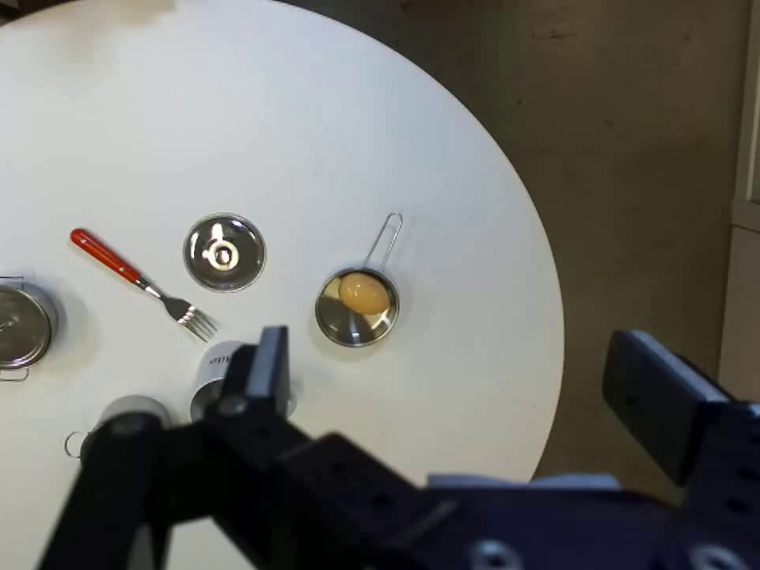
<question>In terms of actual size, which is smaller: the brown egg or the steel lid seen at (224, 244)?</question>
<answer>brown egg</answer>
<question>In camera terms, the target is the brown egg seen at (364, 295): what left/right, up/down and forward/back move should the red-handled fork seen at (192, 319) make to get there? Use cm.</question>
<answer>right by 20.0, up by 2.8, back by 2.4</answer>
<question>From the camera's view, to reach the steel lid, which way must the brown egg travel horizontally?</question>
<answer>left</answer>
